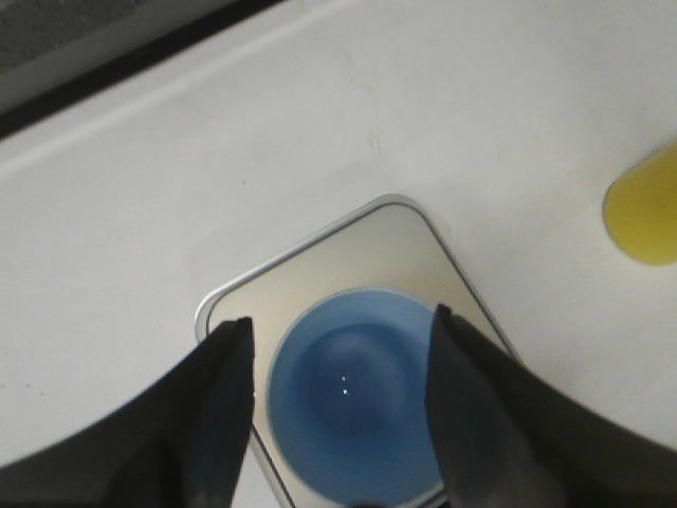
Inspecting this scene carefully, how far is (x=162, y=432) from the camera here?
7.3 centimetres

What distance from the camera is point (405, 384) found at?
0.750 ft

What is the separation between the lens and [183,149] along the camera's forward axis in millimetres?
327

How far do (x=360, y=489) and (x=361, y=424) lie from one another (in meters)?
0.040

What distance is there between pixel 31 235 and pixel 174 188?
0.279ft

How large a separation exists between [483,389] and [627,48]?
368 mm

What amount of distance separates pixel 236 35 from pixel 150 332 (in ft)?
0.659

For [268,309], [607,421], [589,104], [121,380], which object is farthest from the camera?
[589,104]

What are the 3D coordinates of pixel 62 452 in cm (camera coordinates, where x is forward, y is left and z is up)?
(6.8, 3.6, -2.9)

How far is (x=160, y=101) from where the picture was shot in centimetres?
33.4

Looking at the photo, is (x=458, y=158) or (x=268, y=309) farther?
(x=458, y=158)

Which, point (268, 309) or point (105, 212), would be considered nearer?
point (268, 309)

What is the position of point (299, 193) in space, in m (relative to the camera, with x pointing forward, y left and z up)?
(0.324, 0.025, 0.023)

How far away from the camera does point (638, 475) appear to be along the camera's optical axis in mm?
61

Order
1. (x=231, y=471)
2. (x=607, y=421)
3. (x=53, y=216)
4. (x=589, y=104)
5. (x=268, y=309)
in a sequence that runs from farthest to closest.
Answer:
(x=589, y=104) > (x=53, y=216) > (x=268, y=309) > (x=231, y=471) > (x=607, y=421)

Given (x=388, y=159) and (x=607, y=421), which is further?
(x=388, y=159)

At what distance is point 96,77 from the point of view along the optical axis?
33.1cm

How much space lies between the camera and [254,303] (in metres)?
0.269

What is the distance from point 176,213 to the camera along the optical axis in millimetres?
316

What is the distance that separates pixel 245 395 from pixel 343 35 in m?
0.301

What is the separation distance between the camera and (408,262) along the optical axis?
0.926ft

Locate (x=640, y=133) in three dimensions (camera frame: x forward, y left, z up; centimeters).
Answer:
(35.2, -20.3, 6.5)

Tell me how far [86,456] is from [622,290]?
0.327 metres
